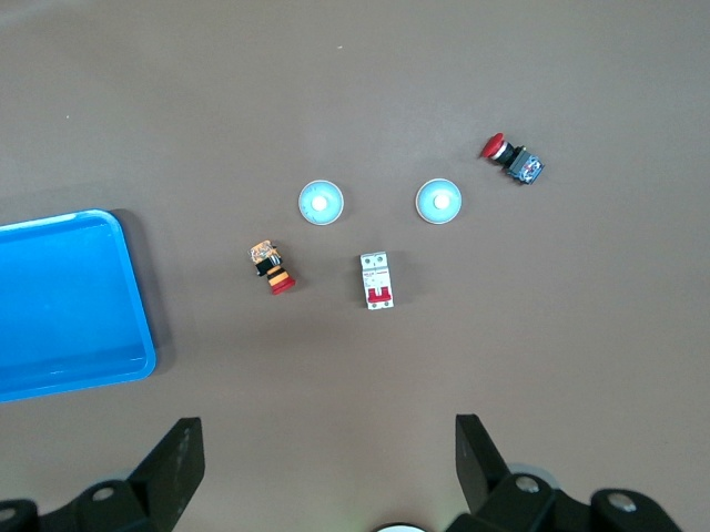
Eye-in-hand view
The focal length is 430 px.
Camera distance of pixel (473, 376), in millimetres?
668 millimetres from the camera.

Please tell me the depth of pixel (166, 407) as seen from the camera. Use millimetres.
I'd estimate 692 millimetres.

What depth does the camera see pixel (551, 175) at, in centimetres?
Its depth is about 61.2 centimetres.

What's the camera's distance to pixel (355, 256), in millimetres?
I'd estimate 641 millimetres.

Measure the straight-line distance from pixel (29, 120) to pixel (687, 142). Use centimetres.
The distance is about 94.2 centimetres.

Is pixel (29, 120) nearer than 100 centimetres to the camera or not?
yes

